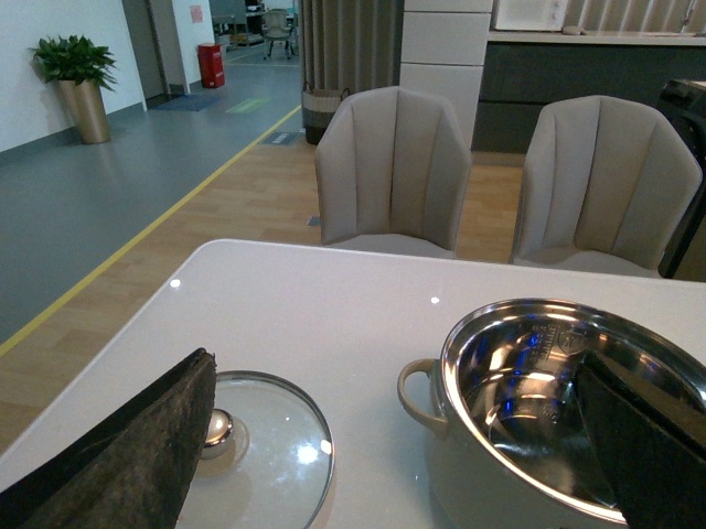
* **jaw alignment to the pot at <513, 465>:** 4.1 inches to the right, then 7.8 inches down
* **the pot at <513, 465> approach depth from the fingertips:** 4.6 inches
